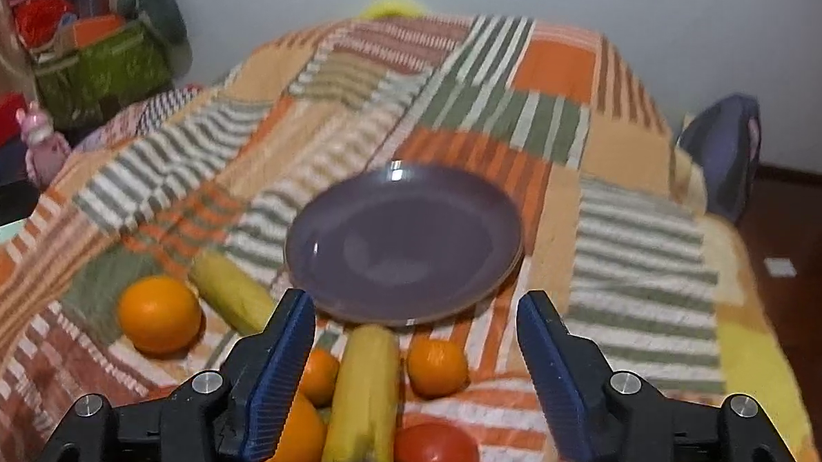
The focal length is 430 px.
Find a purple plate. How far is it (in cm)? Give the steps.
Position in the image: (404, 241)
Opposite edges: (294, 285), (513, 206)
Size in the image = sqrt((513 - 294)**2 + (285 - 206)**2) = 233 px
Real size ~ 18.8 cm
Distance = focal length * real size / size in the image = 430 * 18.8 / 233 = 34.7 cm
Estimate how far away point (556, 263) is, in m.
0.320
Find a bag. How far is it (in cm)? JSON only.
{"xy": [722, 139], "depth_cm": 111.4}
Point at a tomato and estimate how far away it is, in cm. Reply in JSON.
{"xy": [434, 456], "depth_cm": 17.3}
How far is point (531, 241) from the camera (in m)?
0.343
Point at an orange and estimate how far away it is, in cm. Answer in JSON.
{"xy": [158, 310], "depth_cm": 24.7}
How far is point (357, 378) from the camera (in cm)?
21.0
